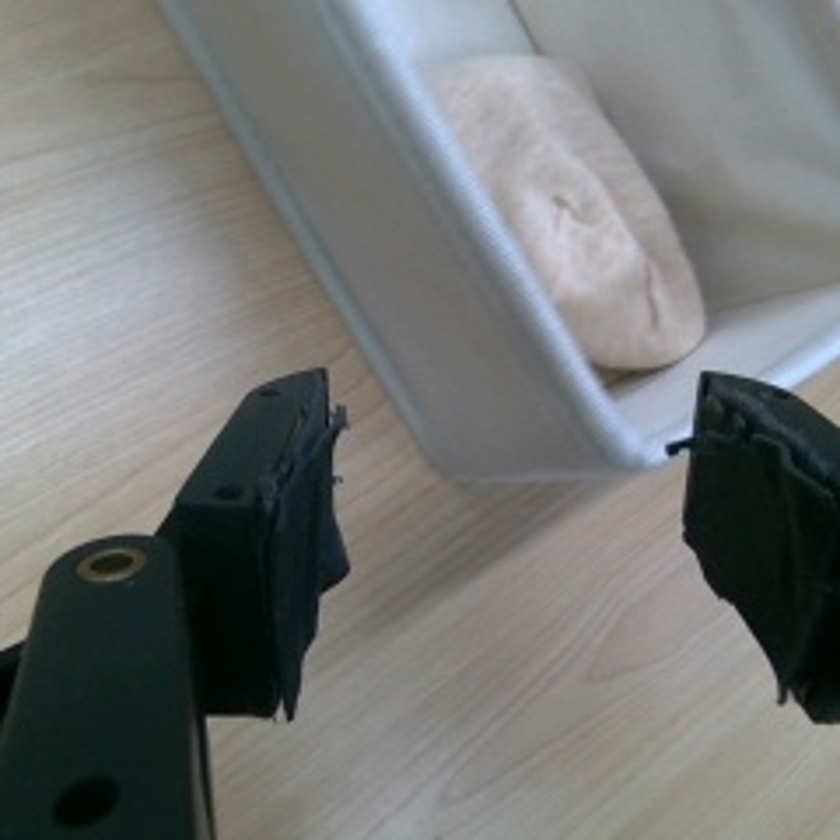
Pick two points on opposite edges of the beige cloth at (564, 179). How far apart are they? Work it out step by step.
Actual span ~ 9.1 cm
Opposite edges: (492, 58), (672, 359)
Span in the image = sqrt((672 - 492)**2 + (359 - 58)**2) = 351 px
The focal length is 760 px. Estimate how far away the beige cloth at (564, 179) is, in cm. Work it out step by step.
Depth = focal length * actual span / span in the image = 760 * 9.1 / 351 = 19.7 cm
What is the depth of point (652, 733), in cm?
24.6
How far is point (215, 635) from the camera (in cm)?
7.8
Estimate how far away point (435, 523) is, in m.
0.228
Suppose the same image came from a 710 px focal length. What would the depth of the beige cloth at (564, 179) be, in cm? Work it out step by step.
Depth = focal length * actual span / span in the image = 710 * 9.1 / 351 = 18.4 cm
